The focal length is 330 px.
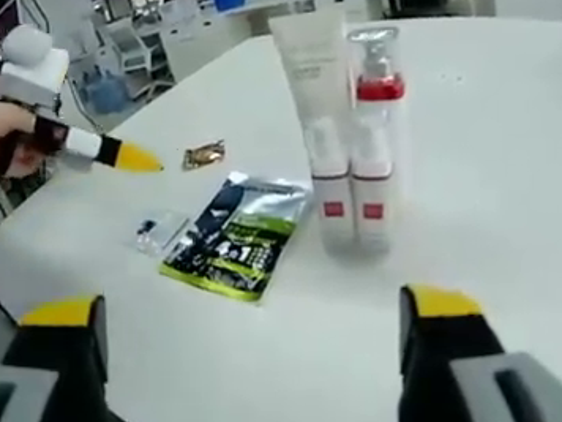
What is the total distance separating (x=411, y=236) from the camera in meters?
0.278

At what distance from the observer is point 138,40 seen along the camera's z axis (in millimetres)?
2828

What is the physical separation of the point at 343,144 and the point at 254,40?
1.048 metres

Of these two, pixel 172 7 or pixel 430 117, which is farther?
pixel 172 7

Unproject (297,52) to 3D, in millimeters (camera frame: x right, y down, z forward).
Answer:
(14, -119, 230)

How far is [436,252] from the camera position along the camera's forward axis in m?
0.256

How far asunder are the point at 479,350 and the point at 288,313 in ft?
0.609

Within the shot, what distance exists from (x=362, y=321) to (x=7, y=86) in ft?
1.163

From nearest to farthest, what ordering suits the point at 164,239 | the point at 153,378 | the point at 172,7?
the point at 153,378
the point at 164,239
the point at 172,7

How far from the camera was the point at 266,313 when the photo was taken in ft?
0.833

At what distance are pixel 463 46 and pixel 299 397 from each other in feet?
2.479

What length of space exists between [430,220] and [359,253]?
0.075 meters

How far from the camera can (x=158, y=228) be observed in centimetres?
36.4

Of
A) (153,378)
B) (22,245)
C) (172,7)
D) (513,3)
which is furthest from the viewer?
(172,7)

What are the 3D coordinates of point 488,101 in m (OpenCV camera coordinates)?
(0.319, -0.146, 0.410)

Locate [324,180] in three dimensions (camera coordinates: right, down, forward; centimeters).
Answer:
(3.1, -2.1, 23.6)

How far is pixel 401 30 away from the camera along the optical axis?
0.806 metres

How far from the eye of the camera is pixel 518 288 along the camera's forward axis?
204mm

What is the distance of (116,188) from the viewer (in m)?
0.458

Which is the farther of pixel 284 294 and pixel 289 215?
pixel 289 215

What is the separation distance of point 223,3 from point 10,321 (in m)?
2.951

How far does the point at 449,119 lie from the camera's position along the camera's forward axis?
1.315ft
